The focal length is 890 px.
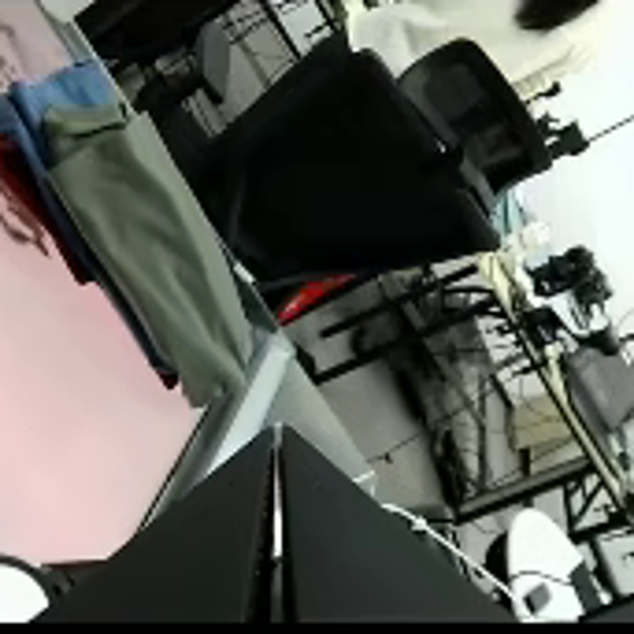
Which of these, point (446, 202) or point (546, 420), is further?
point (546, 420)

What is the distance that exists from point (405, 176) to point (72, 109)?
80.5cm

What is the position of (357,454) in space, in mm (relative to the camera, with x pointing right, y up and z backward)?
(61, -208, -1351)

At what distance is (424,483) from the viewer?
12.539 ft

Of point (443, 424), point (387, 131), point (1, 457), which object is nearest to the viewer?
point (1, 457)

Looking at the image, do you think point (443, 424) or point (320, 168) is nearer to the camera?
point (320, 168)

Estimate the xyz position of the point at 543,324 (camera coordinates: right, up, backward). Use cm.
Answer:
(73.8, -2.5, -295.1)

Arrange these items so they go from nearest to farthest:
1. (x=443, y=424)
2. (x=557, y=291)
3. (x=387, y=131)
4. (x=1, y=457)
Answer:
(x=1, y=457)
(x=387, y=131)
(x=557, y=291)
(x=443, y=424)

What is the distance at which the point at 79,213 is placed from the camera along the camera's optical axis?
2.834ft

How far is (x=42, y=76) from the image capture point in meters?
0.997

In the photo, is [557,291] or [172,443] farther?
[557,291]

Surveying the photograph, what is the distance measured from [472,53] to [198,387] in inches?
36.11

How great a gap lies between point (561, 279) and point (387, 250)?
1.649 meters

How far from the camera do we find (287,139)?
1.607 m

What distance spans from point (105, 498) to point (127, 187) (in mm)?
312

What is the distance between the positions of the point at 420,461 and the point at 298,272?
231.2cm

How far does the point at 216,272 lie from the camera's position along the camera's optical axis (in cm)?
99.5

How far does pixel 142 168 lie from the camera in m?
0.903

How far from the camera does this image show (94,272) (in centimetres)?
89.2

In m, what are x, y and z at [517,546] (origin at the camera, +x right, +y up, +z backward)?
(0.407, -0.469, -1.831)

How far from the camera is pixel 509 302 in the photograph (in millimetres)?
2853

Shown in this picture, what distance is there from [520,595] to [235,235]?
0.886 m

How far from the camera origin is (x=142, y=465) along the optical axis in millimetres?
875
